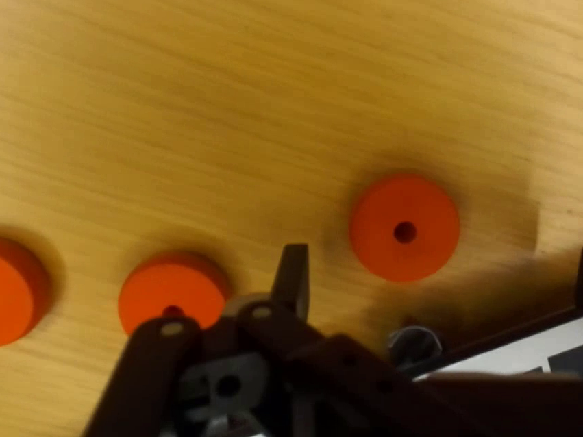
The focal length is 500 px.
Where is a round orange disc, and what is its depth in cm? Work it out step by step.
Pixel: (175, 285)
Edges: (120, 295), (226, 286)
Apparent span = sqrt((226 - 120)^2 + (295 - 286)^2) = 106 px
Physical span ≈ 3.3 cm
Distance = focal length * physical span / apparent span = 500 * 3.3 / 106 = 15.6 cm
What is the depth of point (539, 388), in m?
0.093
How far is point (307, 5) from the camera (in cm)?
15.0
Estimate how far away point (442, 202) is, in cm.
15.8
